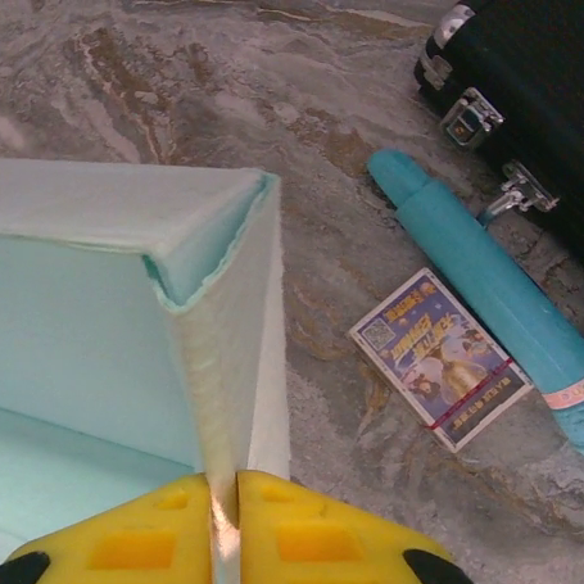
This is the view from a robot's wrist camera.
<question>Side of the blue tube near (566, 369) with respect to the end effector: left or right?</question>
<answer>Right, no doubt.</answer>
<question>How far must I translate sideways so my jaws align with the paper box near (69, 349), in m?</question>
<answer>0.049 metres to the left.</answer>
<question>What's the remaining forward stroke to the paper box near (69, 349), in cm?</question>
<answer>Around 7.0 centimetres to go.</answer>
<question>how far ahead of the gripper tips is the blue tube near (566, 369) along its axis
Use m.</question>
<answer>0.152 metres along the approach axis.</answer>
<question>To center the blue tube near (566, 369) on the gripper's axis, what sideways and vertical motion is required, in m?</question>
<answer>It's 0.180 metres to the right and 0.068 metres down.</answer>
